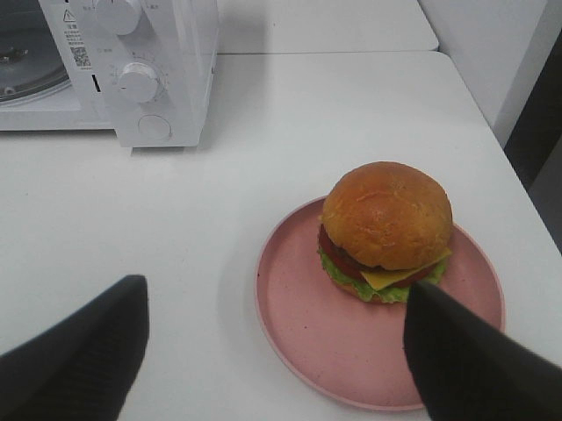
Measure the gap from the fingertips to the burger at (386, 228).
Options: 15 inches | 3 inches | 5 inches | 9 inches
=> 9 inches
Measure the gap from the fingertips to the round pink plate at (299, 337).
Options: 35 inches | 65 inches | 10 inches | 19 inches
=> 10 inches
